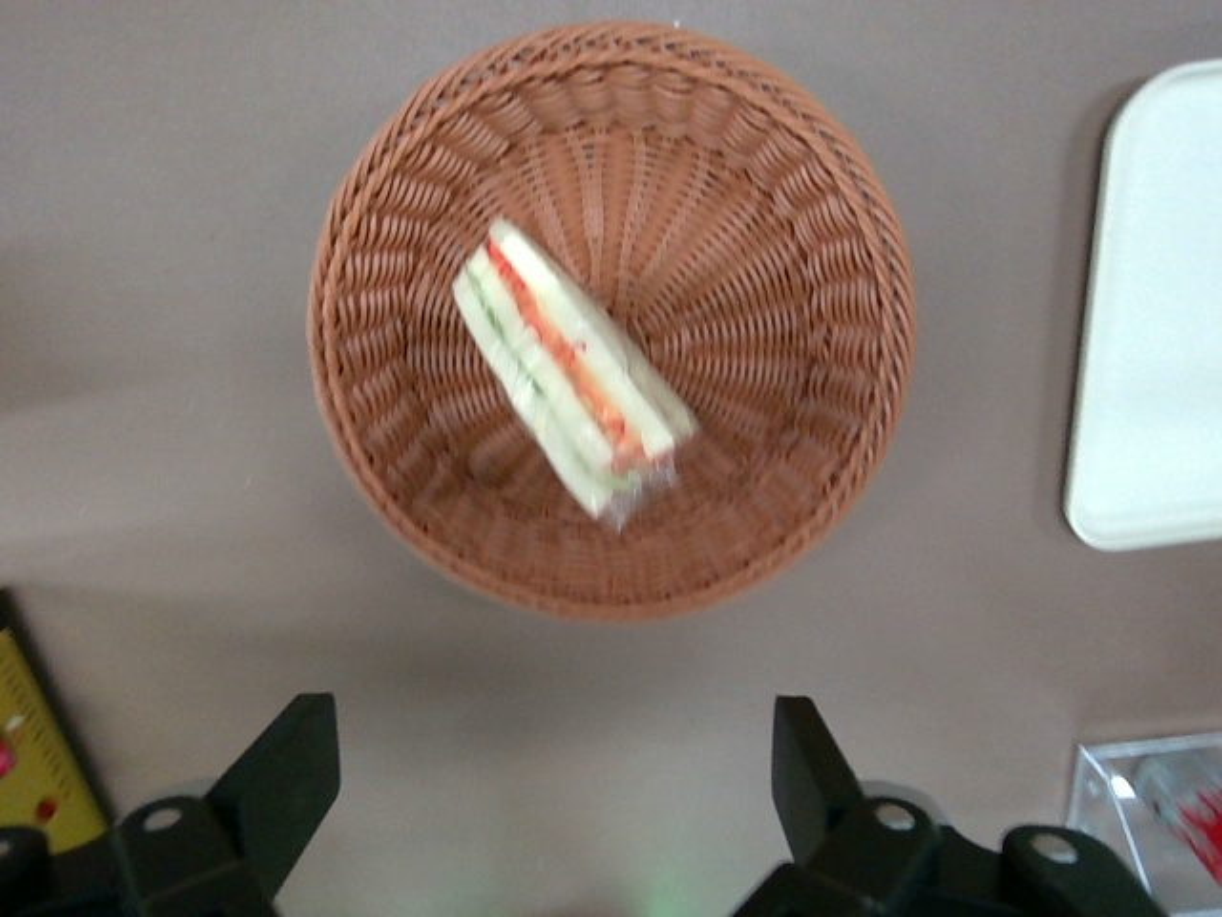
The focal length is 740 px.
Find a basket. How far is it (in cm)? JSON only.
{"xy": [802, 232], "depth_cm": 37.4}
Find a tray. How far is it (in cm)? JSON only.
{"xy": [1154, 325], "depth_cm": 41.1}
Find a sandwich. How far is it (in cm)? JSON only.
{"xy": [569, 375], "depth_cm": 31.9}
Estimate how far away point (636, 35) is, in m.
0.303
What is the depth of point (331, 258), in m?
0.339
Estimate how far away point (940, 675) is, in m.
0.500
